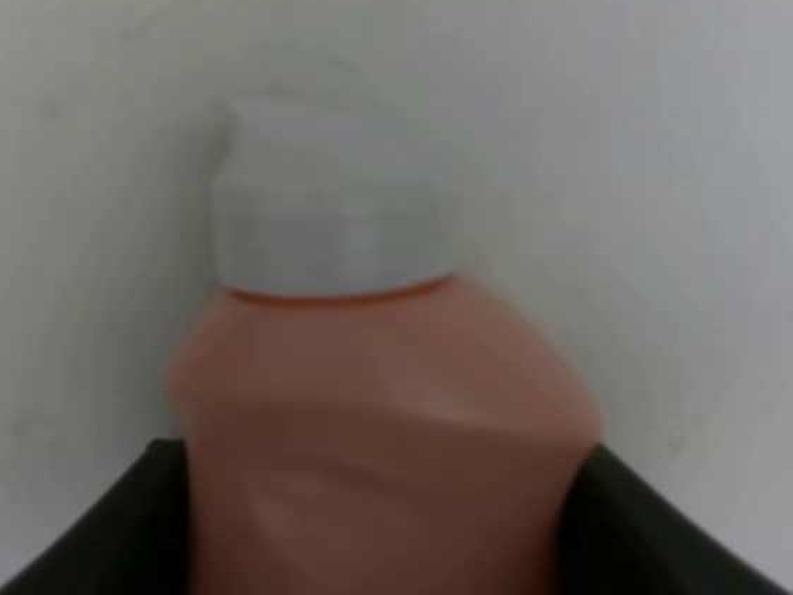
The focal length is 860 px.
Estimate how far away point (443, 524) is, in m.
0.100
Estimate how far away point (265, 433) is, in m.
0.102
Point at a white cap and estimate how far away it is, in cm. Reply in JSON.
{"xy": [325, 212], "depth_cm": 11.4}
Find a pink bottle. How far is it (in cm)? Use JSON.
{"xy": [376, 440], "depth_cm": 10.0}
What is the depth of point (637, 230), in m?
0.115
